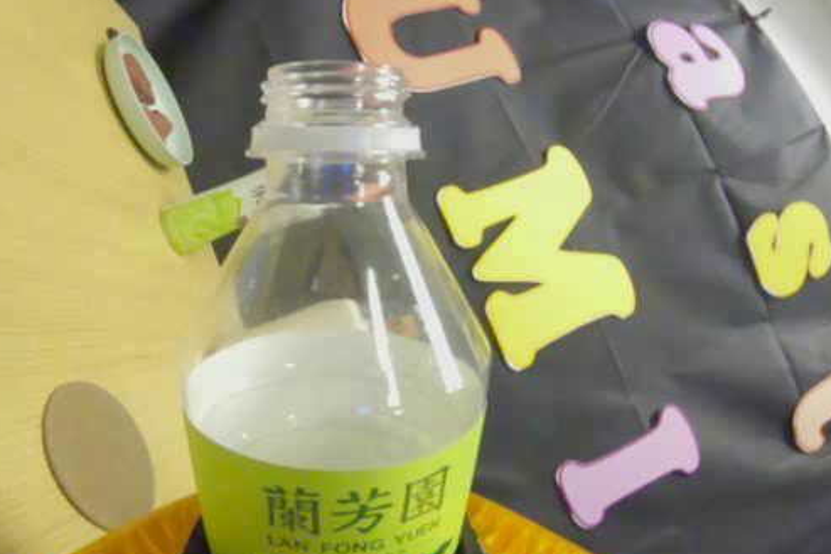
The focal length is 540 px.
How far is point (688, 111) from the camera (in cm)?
83.4
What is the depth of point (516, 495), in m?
0.783
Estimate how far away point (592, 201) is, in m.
0.842
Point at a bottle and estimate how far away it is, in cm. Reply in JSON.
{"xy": [334, 389], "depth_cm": 9.2}
